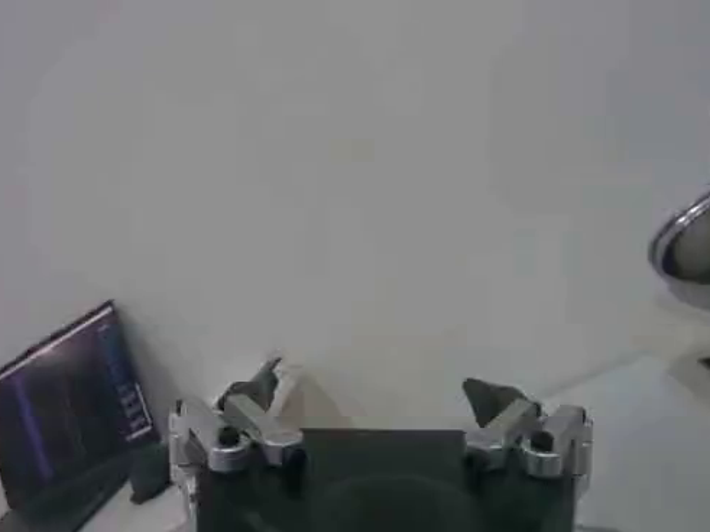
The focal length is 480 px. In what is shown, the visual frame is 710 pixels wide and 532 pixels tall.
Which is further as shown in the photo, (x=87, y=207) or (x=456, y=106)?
(x=87, y=207)

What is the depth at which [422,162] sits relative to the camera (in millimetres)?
656

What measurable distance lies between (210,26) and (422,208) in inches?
15.56

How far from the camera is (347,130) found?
665 mm

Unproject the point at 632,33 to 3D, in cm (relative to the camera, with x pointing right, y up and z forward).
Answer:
(33.0, 27.6, 56.7)

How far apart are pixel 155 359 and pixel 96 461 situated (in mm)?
191

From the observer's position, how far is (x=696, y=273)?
41.0 cm

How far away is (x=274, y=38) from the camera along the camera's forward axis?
65.5cm

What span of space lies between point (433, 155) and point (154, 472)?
0.532 metres

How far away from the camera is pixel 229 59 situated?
2.210 ft

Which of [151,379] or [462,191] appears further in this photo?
[151,379]

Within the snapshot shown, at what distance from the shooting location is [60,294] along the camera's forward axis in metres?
0.811

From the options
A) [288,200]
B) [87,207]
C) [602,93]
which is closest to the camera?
[602,93]

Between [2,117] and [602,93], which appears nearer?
[602,93]

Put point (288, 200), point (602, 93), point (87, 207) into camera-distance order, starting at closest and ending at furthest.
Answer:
1. point (602, 93)
2. point (288, 200)
3. point (87, 207)

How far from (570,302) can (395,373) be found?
27.2 centimetres

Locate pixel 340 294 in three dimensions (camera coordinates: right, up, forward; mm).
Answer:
(-22, -42, 721)

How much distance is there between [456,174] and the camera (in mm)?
651

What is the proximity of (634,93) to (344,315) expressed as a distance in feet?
1.577

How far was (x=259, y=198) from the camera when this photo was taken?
2.334 ft

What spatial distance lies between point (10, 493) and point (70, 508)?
0.963 feet

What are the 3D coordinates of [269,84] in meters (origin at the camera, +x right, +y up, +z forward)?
(-0.121, 0.256, 0.671)

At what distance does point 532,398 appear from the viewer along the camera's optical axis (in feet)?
2.291
